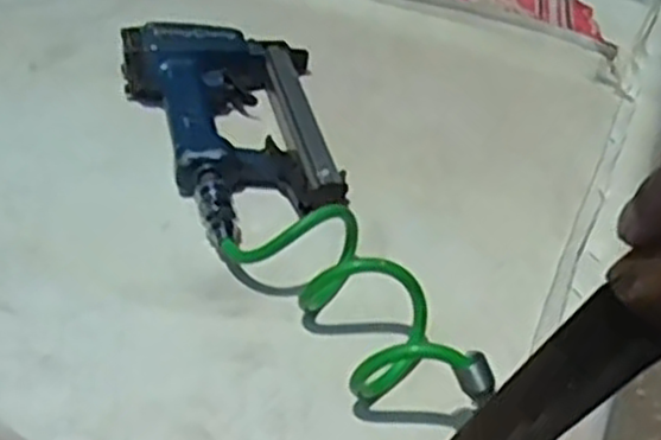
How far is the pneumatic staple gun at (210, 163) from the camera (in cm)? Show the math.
Endpoints: (172, 22), (237, 242)
Real size ≈ 16.0 cm
Apparent size = √((237 − 172)² + (242 − 22)²) = 229 px
Focal length ≈ 880 px
Distance from the camera = focal length × real size / apparent size = 880 × 16.0 / 229 = 61.5 cm
